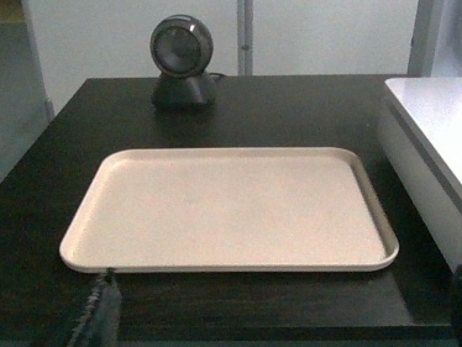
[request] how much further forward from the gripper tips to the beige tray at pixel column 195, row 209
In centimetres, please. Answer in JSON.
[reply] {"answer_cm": 35.0}
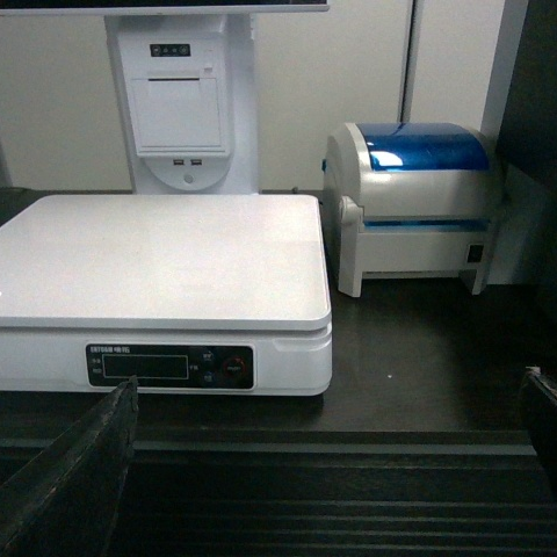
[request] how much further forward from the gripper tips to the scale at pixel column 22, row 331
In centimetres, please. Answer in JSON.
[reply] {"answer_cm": 21.8}
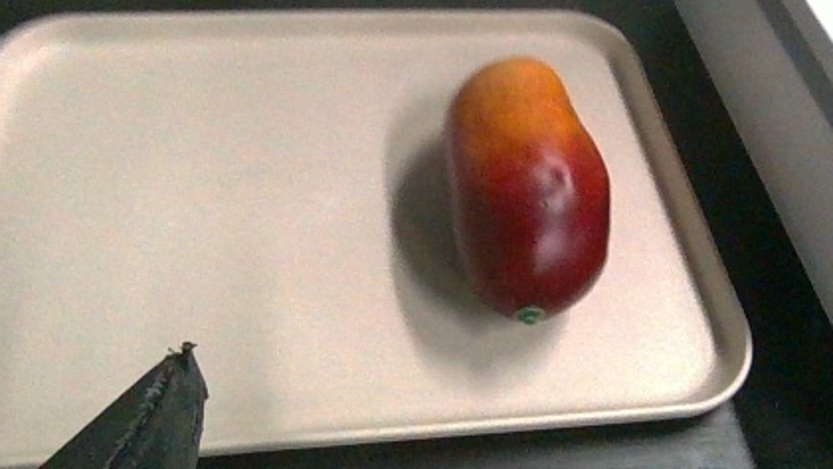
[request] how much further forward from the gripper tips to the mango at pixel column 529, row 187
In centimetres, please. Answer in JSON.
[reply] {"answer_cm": 16.1}
